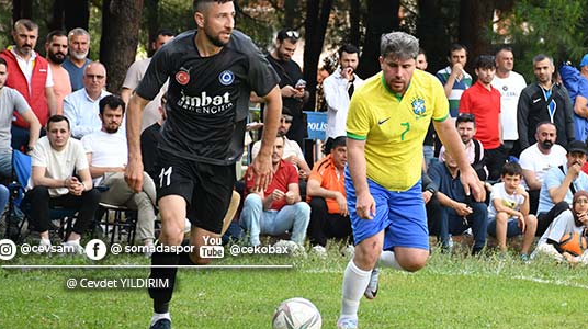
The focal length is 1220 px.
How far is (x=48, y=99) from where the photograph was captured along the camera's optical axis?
46.7 ft

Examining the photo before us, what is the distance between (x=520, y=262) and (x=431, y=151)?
248 centimetres

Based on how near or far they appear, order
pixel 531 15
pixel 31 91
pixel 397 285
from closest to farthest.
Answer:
pixel 397 285
pixel 31 91
pixel 531 15

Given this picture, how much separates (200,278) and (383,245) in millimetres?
3066

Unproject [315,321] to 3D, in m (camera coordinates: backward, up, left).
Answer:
(-8.05, -1.04, -0.14)

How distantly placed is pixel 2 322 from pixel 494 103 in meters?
8.45

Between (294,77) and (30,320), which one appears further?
(294,77)

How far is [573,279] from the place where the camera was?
12636mm

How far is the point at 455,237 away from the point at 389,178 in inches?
228

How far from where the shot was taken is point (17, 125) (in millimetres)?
14036

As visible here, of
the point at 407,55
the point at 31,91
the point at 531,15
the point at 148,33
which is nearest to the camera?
the point at 407,55

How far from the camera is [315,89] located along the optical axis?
26361mm

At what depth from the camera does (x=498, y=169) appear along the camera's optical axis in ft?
51.5

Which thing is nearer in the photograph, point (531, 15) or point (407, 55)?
point (407, 55)

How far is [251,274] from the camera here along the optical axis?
1202 centimetres

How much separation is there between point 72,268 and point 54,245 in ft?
3.93

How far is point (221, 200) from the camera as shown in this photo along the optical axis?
29.0 ft

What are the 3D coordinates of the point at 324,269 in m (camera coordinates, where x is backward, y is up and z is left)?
(-12.54, -1.07, -0.31)

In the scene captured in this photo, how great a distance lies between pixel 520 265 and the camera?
44.3 feet

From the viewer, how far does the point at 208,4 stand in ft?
27.4

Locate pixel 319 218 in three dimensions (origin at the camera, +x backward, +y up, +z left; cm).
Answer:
(-1382, -61, -29)

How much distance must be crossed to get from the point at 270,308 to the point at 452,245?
476 centimetres

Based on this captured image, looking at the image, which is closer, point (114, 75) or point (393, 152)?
point (393, 152)
